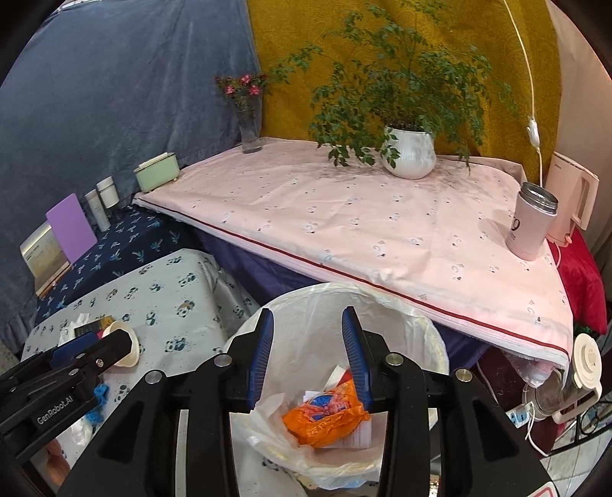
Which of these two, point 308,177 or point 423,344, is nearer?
point 423,344

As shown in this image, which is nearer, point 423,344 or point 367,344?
point 367,344

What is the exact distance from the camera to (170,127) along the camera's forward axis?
835 mm

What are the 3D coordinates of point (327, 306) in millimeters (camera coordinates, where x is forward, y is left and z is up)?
(343, -30, -73)

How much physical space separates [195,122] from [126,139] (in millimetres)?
354

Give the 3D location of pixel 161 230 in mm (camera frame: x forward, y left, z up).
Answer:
(717, 516, 95)

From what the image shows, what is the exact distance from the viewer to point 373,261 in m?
0.328

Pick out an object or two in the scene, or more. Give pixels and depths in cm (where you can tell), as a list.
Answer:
- white jug (574,379)
- potted plant (409,153): 51.7 cm
- white bag (428,337): 24.3 cm
- flower vase (249,126): 96.6 cm
- pink tumbler (532,222)
- green box (157,176): 77.1 cm

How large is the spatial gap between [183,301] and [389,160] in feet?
1.863

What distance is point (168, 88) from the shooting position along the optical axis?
71.9cm

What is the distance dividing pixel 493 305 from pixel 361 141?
49.2 cm

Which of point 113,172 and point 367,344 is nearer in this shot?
point 367,344

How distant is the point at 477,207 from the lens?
436 mm

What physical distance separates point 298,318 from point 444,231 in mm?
298

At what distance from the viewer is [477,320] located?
0.754ft

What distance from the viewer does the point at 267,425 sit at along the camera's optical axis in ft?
0.636

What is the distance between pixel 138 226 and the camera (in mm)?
711

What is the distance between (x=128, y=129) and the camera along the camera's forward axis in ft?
2.247
